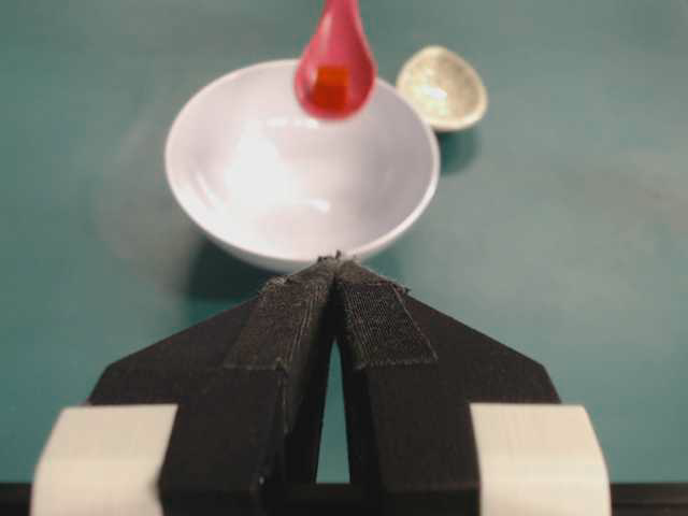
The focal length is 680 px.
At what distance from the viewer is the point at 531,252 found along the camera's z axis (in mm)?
266

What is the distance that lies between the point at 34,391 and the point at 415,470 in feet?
0.609

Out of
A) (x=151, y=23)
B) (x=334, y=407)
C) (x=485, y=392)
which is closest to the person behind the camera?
(x=485, y=392)

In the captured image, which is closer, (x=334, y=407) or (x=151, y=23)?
(x=334, y=407)

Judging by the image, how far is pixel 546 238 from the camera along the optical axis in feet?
0.887

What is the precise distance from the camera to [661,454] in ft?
0.726

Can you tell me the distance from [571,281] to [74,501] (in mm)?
225

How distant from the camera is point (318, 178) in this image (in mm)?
270

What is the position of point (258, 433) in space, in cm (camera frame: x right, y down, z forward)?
(-0.8, 1.9, 7.1)

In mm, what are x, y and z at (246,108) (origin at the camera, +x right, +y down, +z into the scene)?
(-32, -55, 260)

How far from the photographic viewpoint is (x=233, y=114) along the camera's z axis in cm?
25.6

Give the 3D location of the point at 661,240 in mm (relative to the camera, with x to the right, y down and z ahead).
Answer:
(132, -5, 273)

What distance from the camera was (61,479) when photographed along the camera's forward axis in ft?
0.220

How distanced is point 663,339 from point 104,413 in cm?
22.6

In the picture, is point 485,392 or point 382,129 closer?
point 485,392

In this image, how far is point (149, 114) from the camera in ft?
0.973

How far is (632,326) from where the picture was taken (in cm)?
24.9

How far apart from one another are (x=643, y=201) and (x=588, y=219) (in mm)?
28

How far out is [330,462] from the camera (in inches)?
8.25

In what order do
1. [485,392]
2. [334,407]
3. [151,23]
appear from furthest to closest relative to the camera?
[151,23] > [334,407] > [485,392]

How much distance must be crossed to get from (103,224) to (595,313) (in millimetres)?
187

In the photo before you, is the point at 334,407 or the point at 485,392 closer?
the point at 485,392

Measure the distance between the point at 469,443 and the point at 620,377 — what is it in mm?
189
